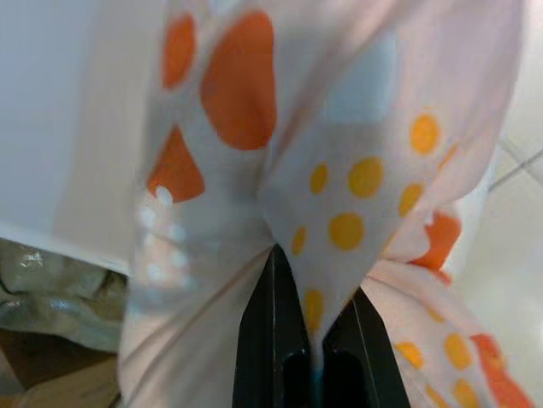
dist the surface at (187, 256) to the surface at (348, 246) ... 3 inches.
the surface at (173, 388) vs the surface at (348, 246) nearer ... The surface at (348, 246).
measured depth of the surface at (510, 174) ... 24 inches.
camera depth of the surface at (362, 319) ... 3 inches.
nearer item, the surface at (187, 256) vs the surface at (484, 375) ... The surface at (484, 375).
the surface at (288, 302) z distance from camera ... 3 inches.
